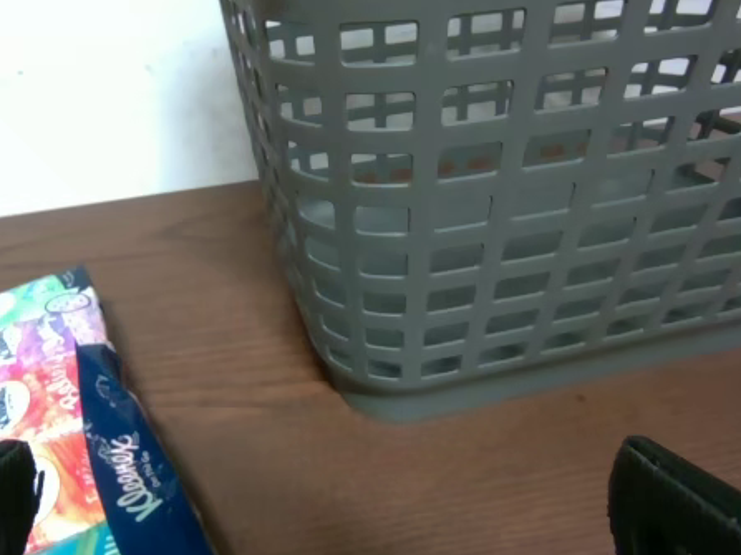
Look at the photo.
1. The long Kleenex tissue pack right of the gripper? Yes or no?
no
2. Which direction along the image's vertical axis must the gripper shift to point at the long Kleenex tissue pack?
down
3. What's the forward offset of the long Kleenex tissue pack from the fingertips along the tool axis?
around 7.0 cm
